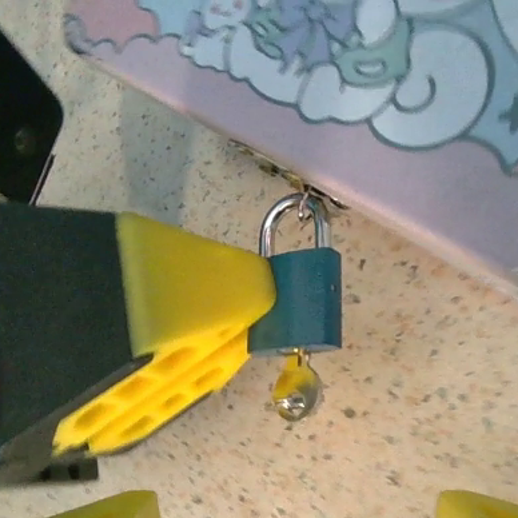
Input: If you scatter-plot the objects' pixel coordinates on matplotlib's default y-up axes without inverting them, which of the padlock at [301, 298] or the key at [294, 385] is plotted higher? Answer in JSON.
Output: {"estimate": "the key"}
Input: Which way should I slide the crop box to centre the pastel tin at [461, 131], right or left? Answer in JSON.
Output: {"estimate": "right"}
Input: Is the pastel tin at [461, 131] closer to the left or right edge of the photo? Answer in JSON.
Output: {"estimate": "right"}
